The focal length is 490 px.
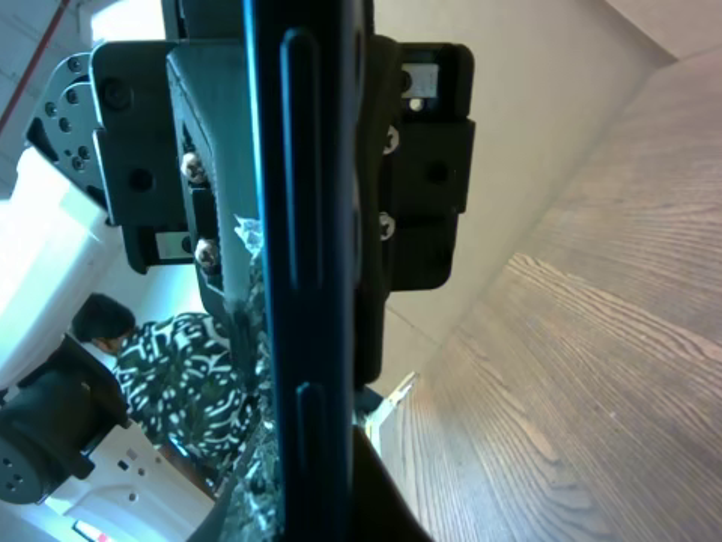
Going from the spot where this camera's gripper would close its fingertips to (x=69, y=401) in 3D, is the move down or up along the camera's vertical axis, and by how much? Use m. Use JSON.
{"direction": "down", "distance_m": 0.058}

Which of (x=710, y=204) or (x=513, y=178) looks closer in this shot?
(x=710, y=204)

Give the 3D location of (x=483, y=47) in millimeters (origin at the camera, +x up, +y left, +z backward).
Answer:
(398, -217, -880)

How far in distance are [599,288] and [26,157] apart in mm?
578

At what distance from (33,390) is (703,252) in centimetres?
57.9

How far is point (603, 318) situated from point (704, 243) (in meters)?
0.119

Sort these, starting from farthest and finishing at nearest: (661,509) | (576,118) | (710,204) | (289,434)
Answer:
(576,118) > (710,204) > (661,509) > (289,434)

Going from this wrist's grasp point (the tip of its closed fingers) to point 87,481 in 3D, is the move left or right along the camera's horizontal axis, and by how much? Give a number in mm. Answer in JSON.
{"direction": "left", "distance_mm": 180}

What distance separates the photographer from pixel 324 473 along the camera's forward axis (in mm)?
60

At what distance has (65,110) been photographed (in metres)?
0.193

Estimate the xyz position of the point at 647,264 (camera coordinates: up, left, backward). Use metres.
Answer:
(0.007, -0.306, -0.540)

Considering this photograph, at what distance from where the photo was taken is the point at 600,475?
41.8 cm

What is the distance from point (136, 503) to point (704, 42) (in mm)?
847

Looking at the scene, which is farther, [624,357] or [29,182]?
[624,357]

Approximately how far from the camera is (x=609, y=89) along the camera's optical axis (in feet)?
2.912

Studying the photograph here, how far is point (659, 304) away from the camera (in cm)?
48.6

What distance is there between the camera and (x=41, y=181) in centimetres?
22.1

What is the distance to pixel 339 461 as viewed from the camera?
61mm

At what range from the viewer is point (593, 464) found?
432mm

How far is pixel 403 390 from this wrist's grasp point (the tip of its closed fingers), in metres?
0.873

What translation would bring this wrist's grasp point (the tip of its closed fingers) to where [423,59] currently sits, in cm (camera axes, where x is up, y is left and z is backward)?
(9.0, -2.3, -3.5)

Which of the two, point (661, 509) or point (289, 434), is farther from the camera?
point (661, 509)

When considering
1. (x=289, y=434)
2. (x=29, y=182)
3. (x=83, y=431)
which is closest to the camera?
(x=289, y=434)

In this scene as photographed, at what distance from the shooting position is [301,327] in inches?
2.20

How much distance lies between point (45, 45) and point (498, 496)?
2.802 metres

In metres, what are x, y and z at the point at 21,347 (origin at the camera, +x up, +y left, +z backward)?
(-0.045, 0.202, -0.276)

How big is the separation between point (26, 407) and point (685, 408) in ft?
1.573
